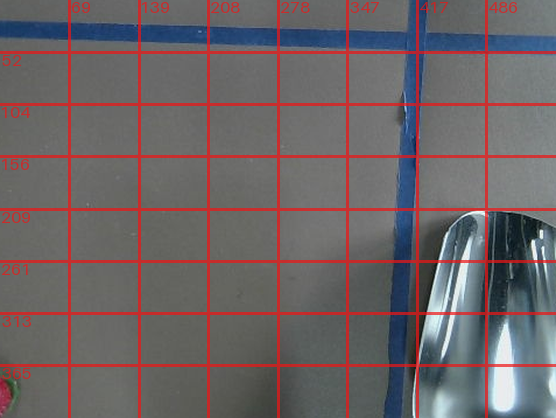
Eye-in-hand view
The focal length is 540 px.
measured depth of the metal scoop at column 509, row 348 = 0.290 m
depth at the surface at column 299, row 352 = 0.317 m
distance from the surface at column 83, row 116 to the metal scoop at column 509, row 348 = 0.274 m
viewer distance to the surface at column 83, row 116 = 0.319 m
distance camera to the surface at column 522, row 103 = 0.297 m
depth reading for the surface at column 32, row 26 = 0.318 m
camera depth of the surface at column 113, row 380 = 0.327 m
